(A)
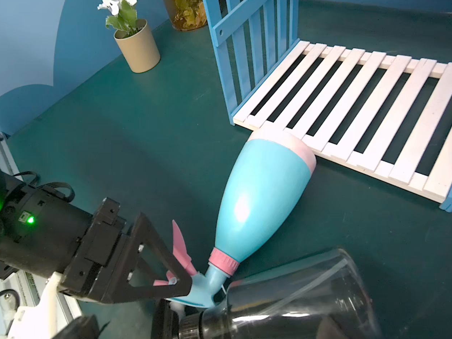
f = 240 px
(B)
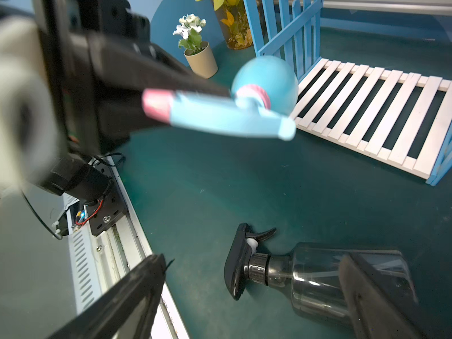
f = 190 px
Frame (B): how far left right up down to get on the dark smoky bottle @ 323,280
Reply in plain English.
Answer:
The in-plane displacement between the gripper axis and the dark smoky bottle @ 323,280 amounts to 7.4 centimetres right and 9.9 centimetres down.
